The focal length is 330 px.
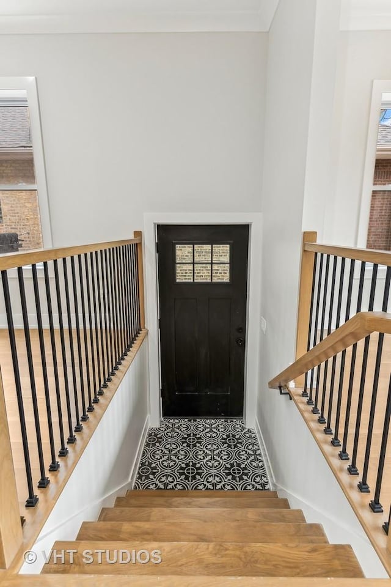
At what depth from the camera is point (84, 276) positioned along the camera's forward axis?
11.0 feet

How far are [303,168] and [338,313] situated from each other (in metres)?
0.96

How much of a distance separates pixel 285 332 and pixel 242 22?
2756 mm

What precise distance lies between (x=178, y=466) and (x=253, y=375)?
1227mm

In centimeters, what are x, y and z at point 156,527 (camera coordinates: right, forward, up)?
(-20, 170, -122)

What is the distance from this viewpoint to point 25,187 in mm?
3340

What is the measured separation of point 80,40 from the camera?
9.83 ft

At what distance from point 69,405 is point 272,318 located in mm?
1857

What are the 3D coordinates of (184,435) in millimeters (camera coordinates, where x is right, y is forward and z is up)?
(-119, 3645, -1577)

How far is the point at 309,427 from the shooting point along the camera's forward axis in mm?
1781

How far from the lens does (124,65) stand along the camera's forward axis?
3.05 meters

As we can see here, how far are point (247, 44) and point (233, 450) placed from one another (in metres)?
3.91

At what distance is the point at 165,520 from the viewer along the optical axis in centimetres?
188

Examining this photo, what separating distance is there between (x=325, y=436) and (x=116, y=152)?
2984 mm

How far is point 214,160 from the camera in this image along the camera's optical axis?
10.6ft

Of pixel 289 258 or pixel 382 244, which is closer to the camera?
pixel 289 258

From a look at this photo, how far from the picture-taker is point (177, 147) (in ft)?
10.5

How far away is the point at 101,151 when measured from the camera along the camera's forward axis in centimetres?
321

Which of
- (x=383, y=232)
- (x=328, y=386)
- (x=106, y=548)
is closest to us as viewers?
(x=106, y=548)

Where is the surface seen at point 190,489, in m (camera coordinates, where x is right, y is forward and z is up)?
(-0.04, 2.90, -1.73)

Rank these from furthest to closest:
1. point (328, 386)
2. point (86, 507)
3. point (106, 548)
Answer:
1. point (328, 386)
2. point (86, 507)
3. point (106, 548)

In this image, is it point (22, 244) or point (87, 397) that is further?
point (22, 244)

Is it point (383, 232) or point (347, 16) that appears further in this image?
point (383, 232)
